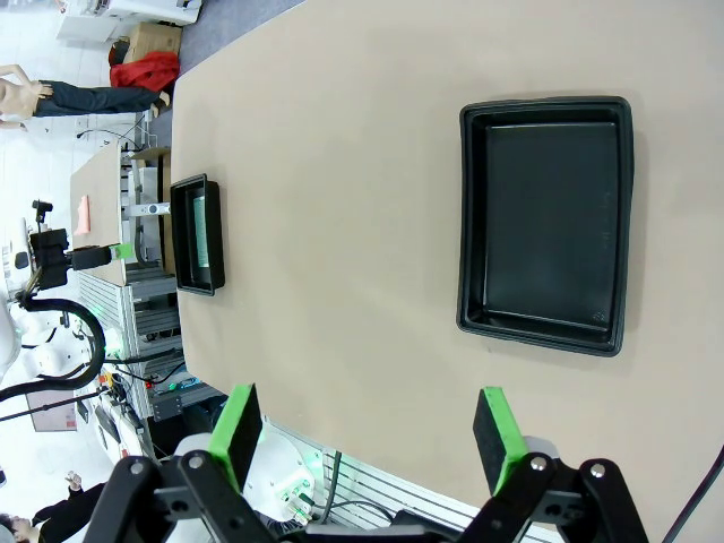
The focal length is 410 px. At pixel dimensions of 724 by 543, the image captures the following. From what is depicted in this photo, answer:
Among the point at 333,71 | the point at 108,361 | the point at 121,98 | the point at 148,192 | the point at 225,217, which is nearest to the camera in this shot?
the point at 333,71

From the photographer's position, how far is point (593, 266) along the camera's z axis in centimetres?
28.4

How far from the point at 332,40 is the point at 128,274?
164.9 cm

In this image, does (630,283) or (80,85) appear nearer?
(630,283)

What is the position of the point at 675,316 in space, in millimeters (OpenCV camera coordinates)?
(242, 26, 245)

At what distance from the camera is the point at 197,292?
63.3 centimetres

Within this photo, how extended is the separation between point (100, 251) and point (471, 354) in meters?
0.521

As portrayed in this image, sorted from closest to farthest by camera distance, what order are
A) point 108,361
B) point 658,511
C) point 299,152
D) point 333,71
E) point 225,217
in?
1. point 658,511
2. point 333,71
3. point 299,152
4. point 225,217
5. point 108,361

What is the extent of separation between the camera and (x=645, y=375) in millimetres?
265

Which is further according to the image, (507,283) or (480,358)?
(480,358)

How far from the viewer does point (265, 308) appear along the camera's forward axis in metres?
0.561

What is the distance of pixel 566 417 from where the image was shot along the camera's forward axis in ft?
1.026

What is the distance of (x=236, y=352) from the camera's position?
63.0 centimetres

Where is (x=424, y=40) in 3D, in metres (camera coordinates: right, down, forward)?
(0.062, -0.240, 0.348)

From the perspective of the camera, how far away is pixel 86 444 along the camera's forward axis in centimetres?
234.9

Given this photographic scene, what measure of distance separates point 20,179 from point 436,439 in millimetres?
3233

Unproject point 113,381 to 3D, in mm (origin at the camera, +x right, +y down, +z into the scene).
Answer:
(-1144, 457, 1577)

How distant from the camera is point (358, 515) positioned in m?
0.704

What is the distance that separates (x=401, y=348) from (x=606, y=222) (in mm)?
241

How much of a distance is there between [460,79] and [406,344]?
0.267 meters

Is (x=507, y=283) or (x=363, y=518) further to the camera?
(x=363, y=518)

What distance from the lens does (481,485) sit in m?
0.374

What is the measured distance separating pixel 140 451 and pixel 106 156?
4.282ft
